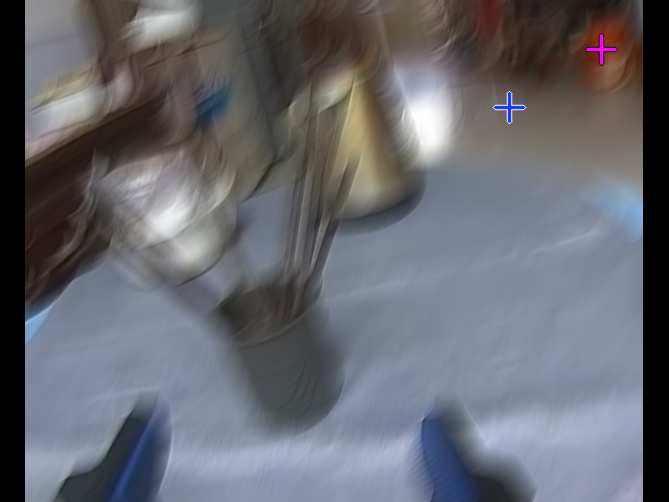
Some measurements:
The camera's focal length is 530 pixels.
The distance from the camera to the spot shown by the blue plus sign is 328 cm.
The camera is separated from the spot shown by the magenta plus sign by 353 cm.
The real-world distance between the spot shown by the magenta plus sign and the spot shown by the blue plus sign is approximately 115 cm.
